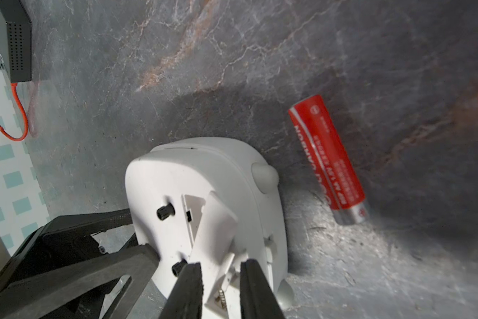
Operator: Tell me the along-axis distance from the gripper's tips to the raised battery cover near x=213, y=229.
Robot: 0.6 in
